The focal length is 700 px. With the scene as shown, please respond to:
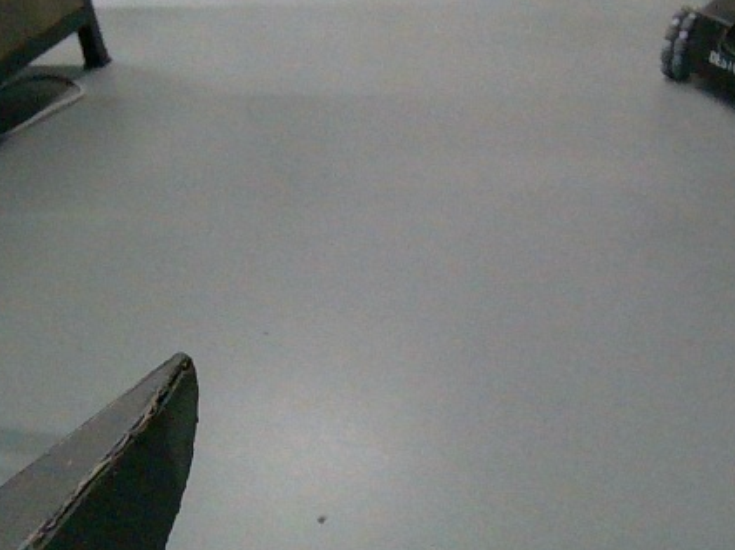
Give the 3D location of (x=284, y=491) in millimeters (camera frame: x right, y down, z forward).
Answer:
(-76, 203, 672)

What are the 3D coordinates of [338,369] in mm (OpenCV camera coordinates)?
(-31, 105, 791)

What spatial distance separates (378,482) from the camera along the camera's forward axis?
26.47 inches

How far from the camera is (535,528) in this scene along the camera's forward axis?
62.2 centimetres

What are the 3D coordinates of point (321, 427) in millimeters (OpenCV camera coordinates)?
(-46, 156, 730)

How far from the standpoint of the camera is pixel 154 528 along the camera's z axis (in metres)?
0.09

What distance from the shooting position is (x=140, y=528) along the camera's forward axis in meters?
0.09

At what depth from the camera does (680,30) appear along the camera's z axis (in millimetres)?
1266

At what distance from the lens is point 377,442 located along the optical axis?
0.71 metres

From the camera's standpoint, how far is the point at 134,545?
86mm

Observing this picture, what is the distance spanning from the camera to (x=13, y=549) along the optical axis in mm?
68

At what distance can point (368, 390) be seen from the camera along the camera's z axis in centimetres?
76.4
